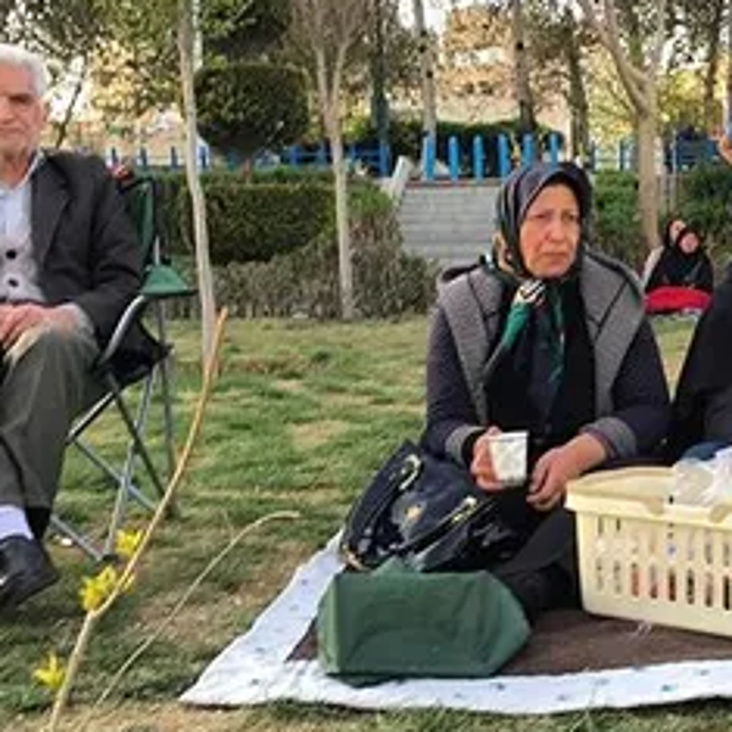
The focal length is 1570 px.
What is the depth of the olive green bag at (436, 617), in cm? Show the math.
Endpoints: (314, 629), (527, 619)
Actual span ≈ 30.2 cm
Apparent span = √((527 - 314)² + (629 - 619)²) = 213 px
Depth = focal length × actual span / apparent span = 1570 × 30.2 / 213 = 222.6 cm
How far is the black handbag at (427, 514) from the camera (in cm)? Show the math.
Endpoints: (342, 533), (514, 533)
Actual span ≈ 27.7 cm
Apparent span = 514 - 342 = 172 px
Depth = focal length × actual span / apparent span = 1570 × 27.7 / 172 = 252.8 cm
